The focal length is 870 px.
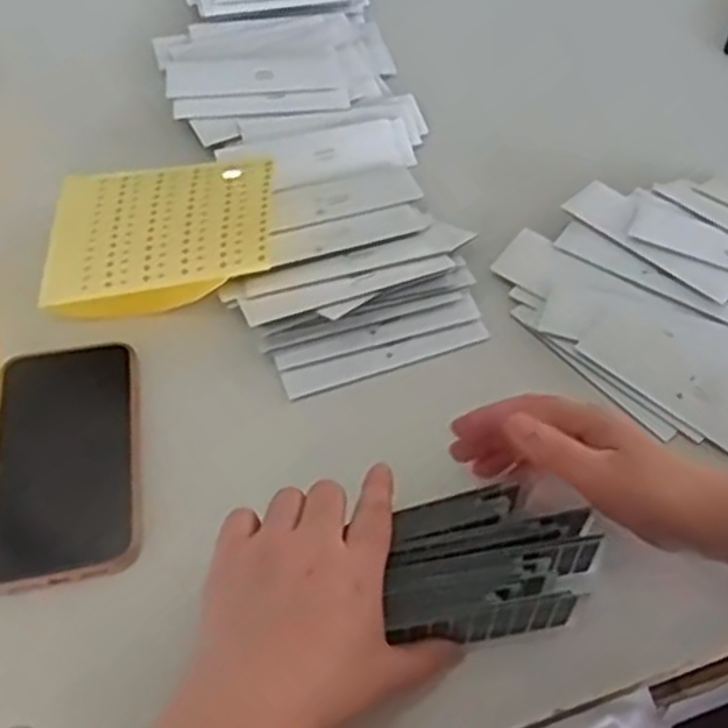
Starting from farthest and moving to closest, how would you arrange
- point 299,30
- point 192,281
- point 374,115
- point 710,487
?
point 299,30 → point 374,115 → point 192,281 → point 710,487

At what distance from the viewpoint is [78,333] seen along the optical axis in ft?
1.87

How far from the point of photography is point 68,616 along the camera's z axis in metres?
0.47

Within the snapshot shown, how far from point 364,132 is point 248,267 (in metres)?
0.18

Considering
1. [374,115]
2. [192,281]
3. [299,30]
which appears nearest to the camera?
[192,281]

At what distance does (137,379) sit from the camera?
21.79 inches

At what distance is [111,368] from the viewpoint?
1.836 ft

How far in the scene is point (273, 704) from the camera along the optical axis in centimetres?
36.1

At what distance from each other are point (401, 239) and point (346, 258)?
0.134 feet

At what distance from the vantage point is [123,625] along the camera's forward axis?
1.533 ft

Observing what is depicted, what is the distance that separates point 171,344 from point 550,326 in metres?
0.24

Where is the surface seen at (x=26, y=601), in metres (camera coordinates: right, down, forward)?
(-0.168, 0.120, 0.472)

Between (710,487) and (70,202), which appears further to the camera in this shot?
(70,202)

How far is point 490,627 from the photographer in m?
0.44

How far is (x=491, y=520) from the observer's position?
1.474 feet

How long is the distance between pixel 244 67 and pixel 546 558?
0.48 meters

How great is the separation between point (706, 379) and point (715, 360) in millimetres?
17

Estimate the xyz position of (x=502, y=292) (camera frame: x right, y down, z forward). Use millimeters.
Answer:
(97, -50, 595)

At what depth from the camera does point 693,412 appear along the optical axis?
520 mm

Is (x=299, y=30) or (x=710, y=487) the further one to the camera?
(x=299, y=30)

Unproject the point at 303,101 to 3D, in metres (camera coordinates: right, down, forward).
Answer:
(-0.045, -0.208, 0.696)

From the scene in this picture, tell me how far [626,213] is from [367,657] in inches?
14.34
